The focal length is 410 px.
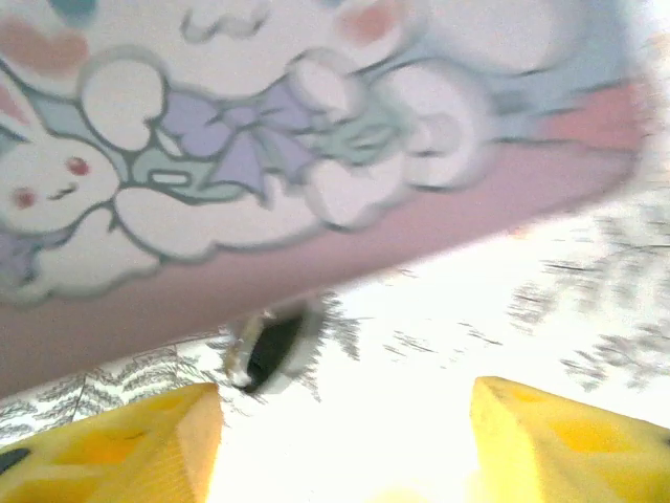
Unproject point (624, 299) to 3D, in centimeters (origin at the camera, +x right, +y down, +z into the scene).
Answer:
(13.6, 2.2, 19.2)

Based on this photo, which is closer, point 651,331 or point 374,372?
point 374,372

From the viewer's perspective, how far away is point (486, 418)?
79mm

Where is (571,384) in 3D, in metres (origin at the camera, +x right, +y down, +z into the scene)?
(0.103, 0.059, 0.180)

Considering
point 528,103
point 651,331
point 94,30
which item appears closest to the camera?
point 94,30

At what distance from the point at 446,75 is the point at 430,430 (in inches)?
5.15

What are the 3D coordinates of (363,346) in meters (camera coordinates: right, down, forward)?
(0.009, 0.033, 0.144)

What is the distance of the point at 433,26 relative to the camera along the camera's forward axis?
6.7 cm

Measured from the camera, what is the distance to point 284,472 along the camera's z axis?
134 millimetres

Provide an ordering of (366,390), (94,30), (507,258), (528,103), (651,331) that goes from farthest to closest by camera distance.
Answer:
(651,331) → (507,258) → (366,390) → (528,103) → (94,30)

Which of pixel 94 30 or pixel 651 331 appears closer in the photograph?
pixel 94 30

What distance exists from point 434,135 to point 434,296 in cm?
9.6

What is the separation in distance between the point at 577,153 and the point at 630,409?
17.6 cm

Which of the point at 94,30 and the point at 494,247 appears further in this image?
the point at 494,247

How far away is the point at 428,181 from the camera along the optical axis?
0.067 m

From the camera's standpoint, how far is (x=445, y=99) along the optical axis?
0.222 feet

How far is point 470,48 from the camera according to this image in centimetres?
6.9

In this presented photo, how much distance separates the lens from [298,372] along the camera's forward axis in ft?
0.445

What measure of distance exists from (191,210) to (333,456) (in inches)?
4.58

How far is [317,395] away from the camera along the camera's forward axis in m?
0.138

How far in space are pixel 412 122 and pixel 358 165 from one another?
12 millimetres

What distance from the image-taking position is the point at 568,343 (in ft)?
0.587

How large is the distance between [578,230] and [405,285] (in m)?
0.091
